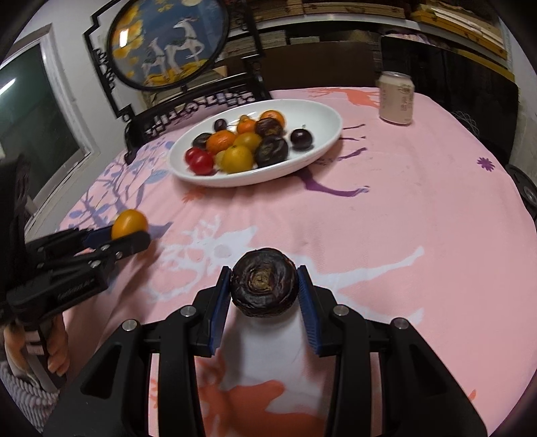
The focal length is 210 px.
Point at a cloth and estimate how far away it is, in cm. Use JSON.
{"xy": [411, 222], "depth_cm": 15.0}
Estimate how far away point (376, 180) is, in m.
0.195
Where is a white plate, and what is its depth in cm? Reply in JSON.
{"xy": [321, 120], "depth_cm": 27.9}
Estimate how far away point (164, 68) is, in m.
0.339
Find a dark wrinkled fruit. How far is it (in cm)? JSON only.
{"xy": [263, 276], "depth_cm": 10.8}
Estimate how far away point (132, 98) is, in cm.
105.6
